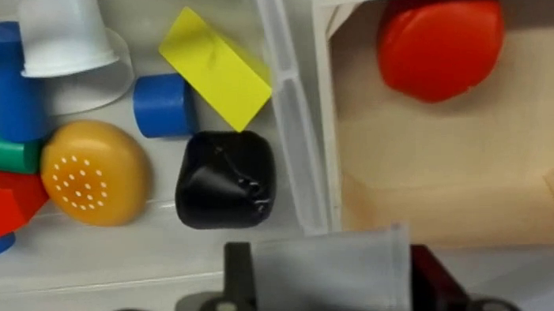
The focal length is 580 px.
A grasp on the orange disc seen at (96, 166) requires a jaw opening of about seven centimetres.
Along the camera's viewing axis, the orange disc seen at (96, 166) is thirty-four centimetres out.
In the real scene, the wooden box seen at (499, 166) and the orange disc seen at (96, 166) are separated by twenty-three centimetres, point to point.
